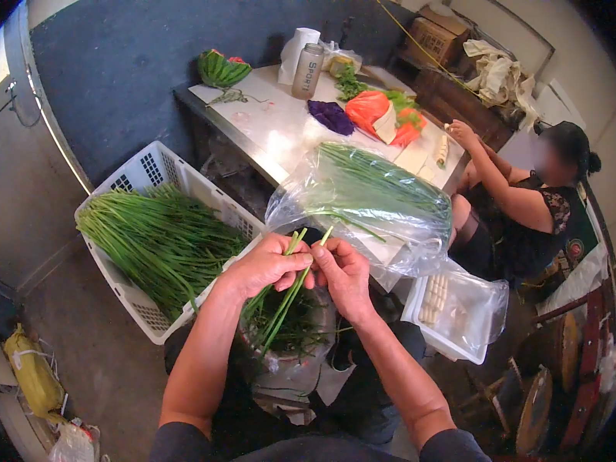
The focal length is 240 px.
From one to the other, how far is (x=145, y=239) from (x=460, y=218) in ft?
3.045

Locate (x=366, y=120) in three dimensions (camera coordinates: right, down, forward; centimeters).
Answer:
(17.4, -32.6, 62.9)

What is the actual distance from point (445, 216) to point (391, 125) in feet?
1.101

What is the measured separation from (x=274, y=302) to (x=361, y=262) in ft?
1.001

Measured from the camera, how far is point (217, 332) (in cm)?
27.5

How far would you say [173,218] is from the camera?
1.707ft

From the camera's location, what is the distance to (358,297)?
1.045ft

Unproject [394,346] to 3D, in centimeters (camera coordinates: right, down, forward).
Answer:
(13.0, 17.0, 30.4)

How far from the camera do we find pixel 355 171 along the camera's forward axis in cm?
52.6

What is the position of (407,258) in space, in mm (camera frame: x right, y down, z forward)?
(202, 55, 447)

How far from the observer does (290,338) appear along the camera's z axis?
0.621 m

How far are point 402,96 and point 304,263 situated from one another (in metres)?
0.914

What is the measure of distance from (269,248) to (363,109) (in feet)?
1.843

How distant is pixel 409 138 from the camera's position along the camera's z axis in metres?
0.688

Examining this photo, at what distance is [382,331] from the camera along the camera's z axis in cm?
31.4

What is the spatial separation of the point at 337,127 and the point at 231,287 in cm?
54.3

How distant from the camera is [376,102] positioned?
64.7 centimetres

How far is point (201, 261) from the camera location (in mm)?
523
